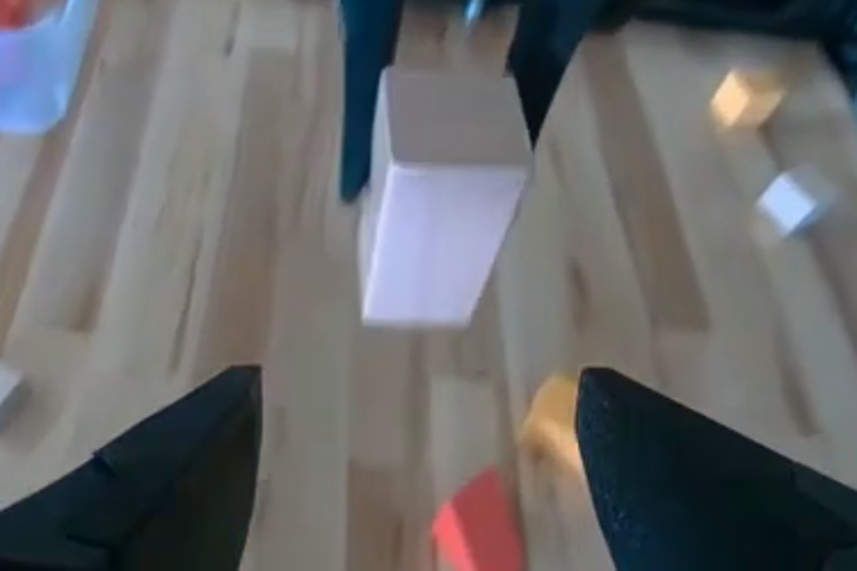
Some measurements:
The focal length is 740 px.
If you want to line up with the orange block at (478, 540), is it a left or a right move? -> right
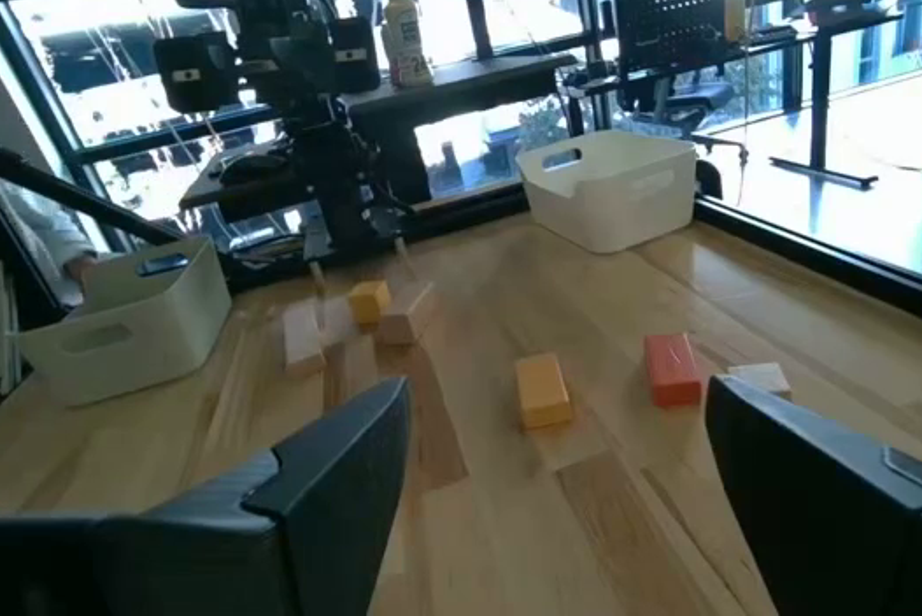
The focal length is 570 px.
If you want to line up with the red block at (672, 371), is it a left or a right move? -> right
